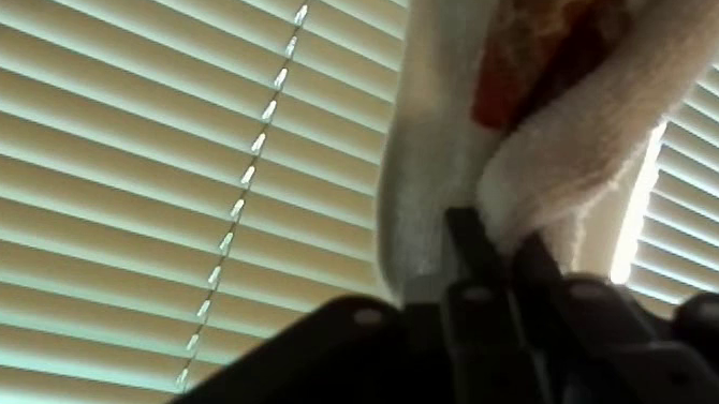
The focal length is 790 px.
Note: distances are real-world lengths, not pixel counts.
distance from point (229, 85) to point (534, 115) is roughly 32.0cm
Point (699, 225) is at a depth of 67.9cm.
The camera is separated from point (259, 315) by 47.0cm.
The distance from the camera to point (534, 115) comes out to 14.3cm.
